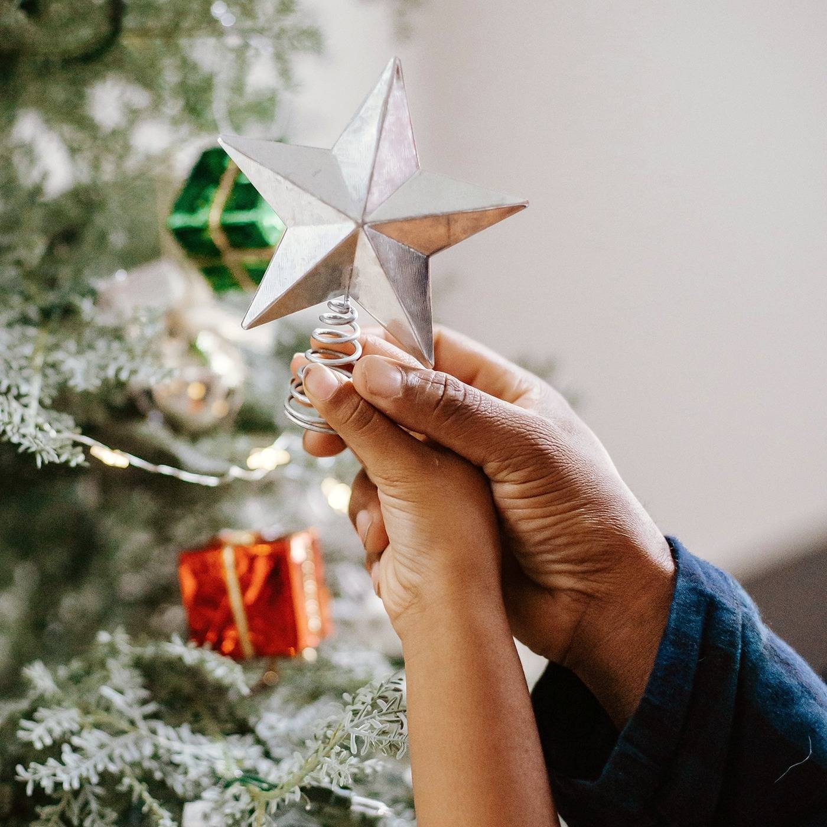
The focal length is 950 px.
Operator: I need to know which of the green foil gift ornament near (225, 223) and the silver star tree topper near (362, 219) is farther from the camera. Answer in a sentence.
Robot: Checking the green foil gift ornament near (225, 223) against the silver star tree topper near (362, 219), the farther from the camera turns out to be the green foil gift ornament.
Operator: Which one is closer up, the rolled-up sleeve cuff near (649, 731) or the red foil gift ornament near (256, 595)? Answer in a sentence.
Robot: The nearer to the camera, of the rolled-up sleeve cuff near (649, 731) and the red foil gift ornament near (256, 595), is the rolled-up sleeve cuff.
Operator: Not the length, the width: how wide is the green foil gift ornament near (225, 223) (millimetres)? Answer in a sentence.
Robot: Width-wise, the green foil gift ornament near (225, 223) comes in at 47 millimetres.
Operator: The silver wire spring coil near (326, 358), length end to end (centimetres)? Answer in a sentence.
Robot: The overall length of the silver wire spring coil near (326, 358) works out to 4.9 centimetres.
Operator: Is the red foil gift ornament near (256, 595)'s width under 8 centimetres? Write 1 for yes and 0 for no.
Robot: 1
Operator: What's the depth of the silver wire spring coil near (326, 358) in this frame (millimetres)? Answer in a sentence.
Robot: Along the camera's viewing axis, the silver wire spring coil near (326, 358) is 346 millimetres out.
